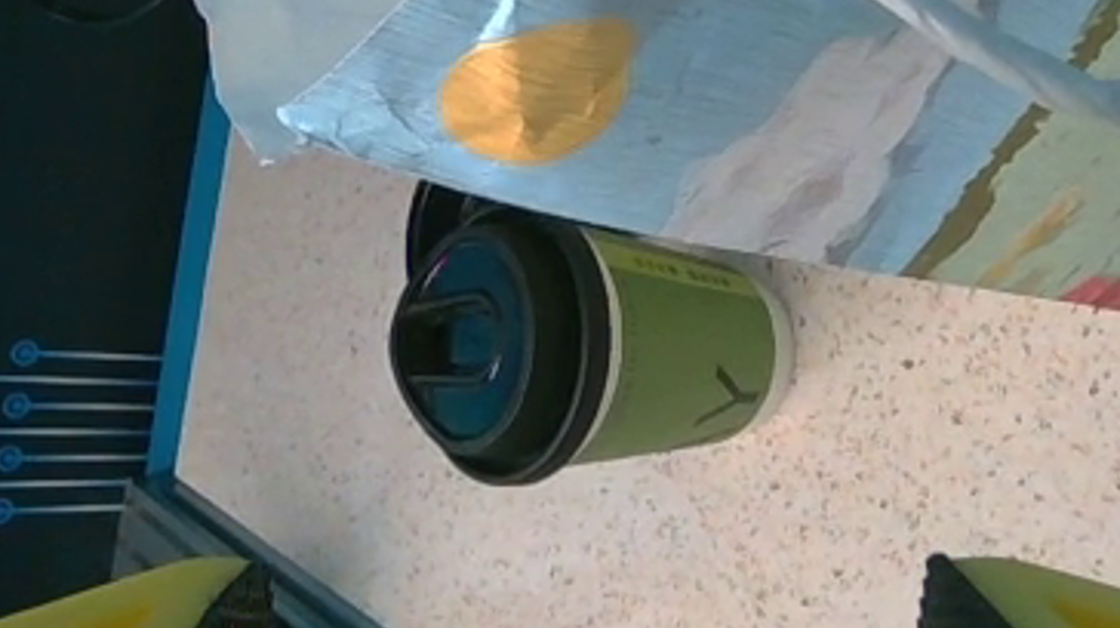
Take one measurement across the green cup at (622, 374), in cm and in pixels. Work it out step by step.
Real size ≈ 13.5 cm
Opposite edges: (391, 319), (771, 411)
Size in pixels = √((771 − 391)² + (411 − 319)²) = 391 px
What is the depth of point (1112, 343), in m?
0.342
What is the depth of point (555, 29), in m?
0.155
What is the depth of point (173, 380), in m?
0.868
